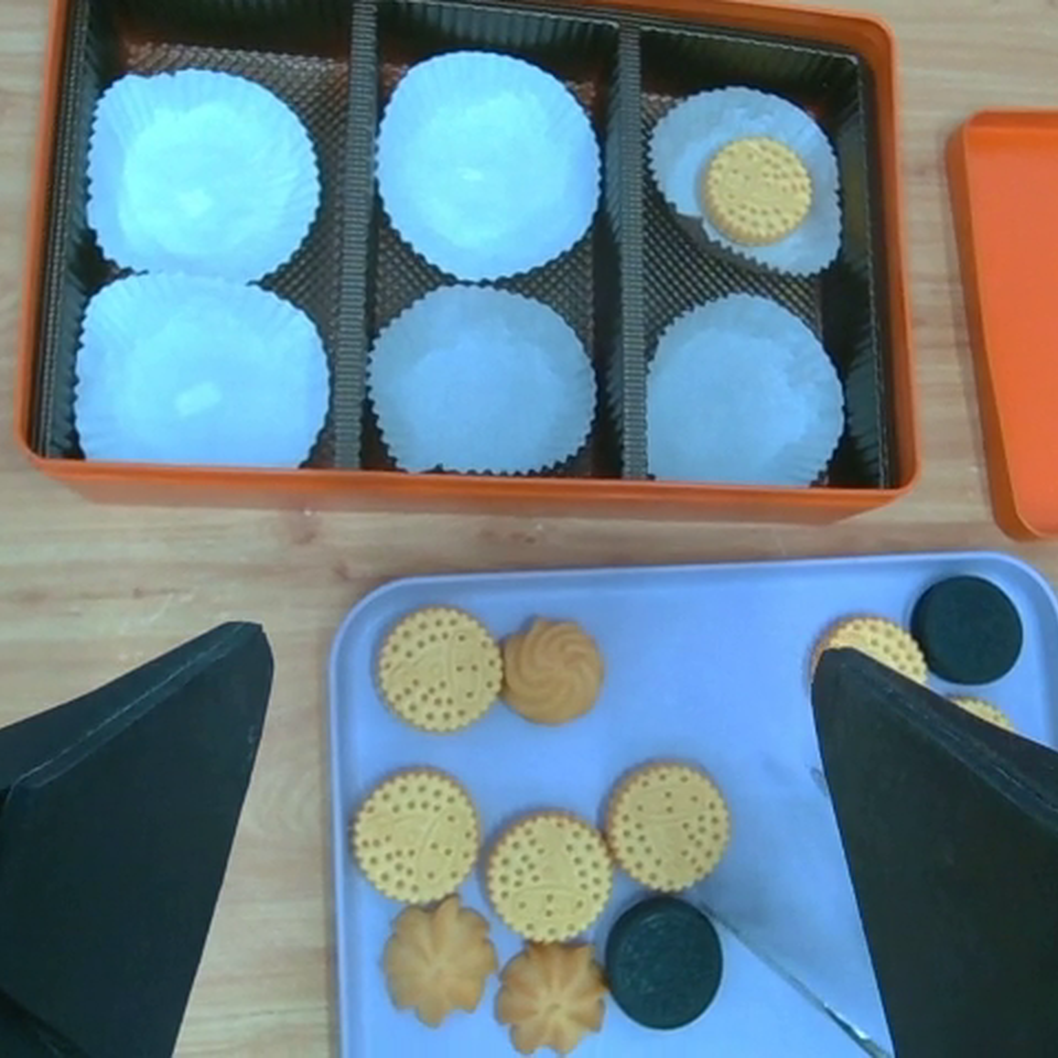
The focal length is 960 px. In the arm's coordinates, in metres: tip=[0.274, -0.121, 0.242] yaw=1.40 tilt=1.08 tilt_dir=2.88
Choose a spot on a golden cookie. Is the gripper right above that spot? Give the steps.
Golden cookie: at (437, 662)
Where the gripper would land: (451, 698)
Error right in the picture ≈ -0.006 m
Error up in the picture ≈ 0.013 m
Picture right, in the arm's axes = (cos(yaw), sin(yaw)) = (cos(1.40), sin(1.40)) = (0.170, 0.985)
Picture up, in the arm's axes = (-sin(yaw), cos(yaw)) = (-0.985, 0.170)
Move = error right × picture right + error up × picture up = -0.006 × (0.170, 0.985) + 0.013 × (-0.985, 0.170) = (-0.014, -0.004) m
Goal = tip + move = (0.274, -0.121) + (-0.014, -0.004) = (0.260, -0.125) m
Distance to move = √((-0.014)² + (-0.004)²) = 0.015 m
Lined up (within 0.02 m)? 0.015 < 0.02, so yes
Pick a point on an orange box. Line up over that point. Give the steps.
Orange box: at (644, 49)
Where the gripper would land: (451, 698)
Error right in the picture ≈ 0.067 m
Error up in the picture ≈ 0.260 m
Picture right, in the arm's axes = (cos(yaw), sin(yaw)) = (cos(1.40), sin(1.40)) = (0.170, 0.985)
Picture up, in the arm's axes = (-sin(yaw), cos(yaw)) = (-0.985, 0.170)
Move = error right × picture right + error up × picture up = 0.067 × (0.170, 0.985) + 0.260 × (-0.985, 0.170) = (-0.245, 0.110) m
Goal = tip + move = (0.274, -0.121) + (-0.245, 0.110) = (0.029, -0.011) m
Distance to move = √((-0.245)² + 0.110²) = 0.269 m
Already lined up (within 0.02 m)? 0.269 ≥ 0.02, so no
